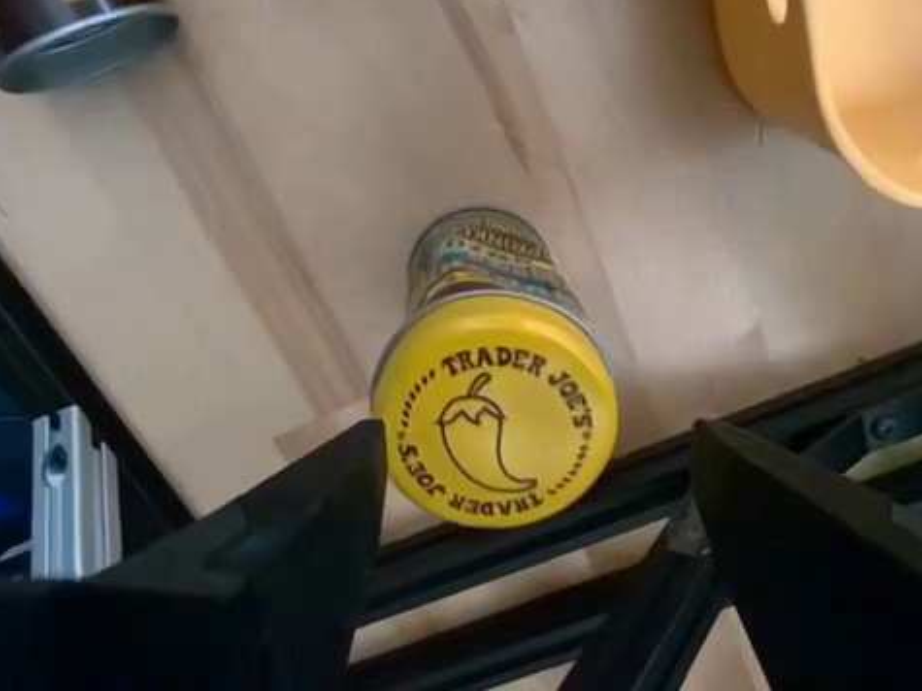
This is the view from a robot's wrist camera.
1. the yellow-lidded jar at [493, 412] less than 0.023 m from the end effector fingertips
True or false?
True.
